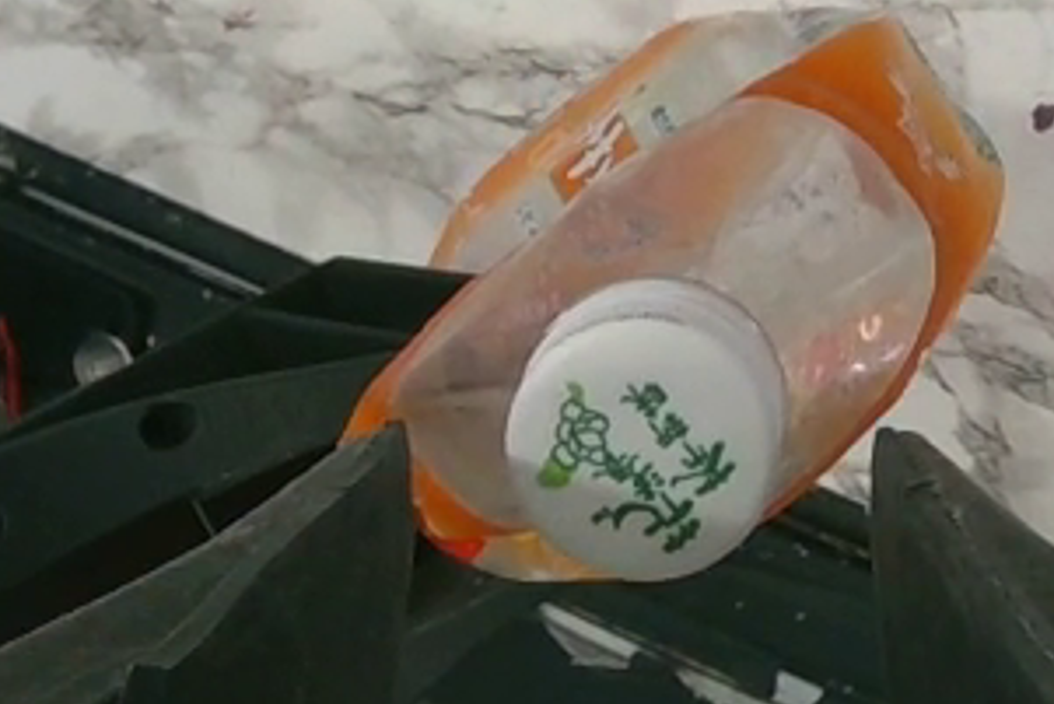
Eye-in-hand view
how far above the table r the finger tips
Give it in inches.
Approximately 11.6 inches.
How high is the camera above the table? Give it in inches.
Approximately 16.8 inches.
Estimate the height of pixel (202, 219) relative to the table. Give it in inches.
Approximately 0.0 inches.
